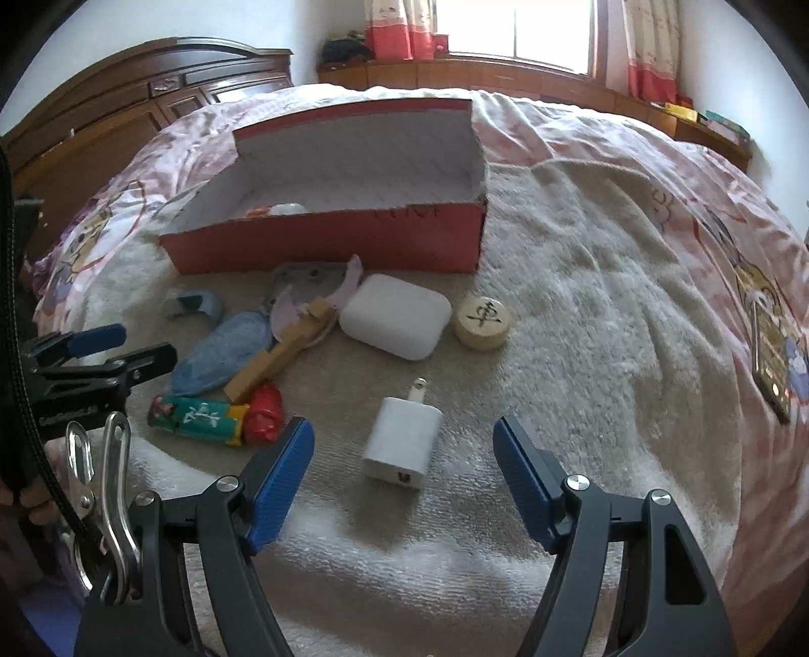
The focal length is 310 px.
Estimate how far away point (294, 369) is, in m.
0.167
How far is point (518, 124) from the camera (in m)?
0.373
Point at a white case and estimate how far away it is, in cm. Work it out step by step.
Location: (400, 318)
Edges: (351, 297), (441, 333)
Size in the image = √((441 − 351)² + (333 − 297)²) = 97 px
Actual size ≈ 5.3 cm
Depth = focal length × actual size / size in the image = 310 × 5.3 / 97 = 16.9 cm
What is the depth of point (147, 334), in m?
0.199
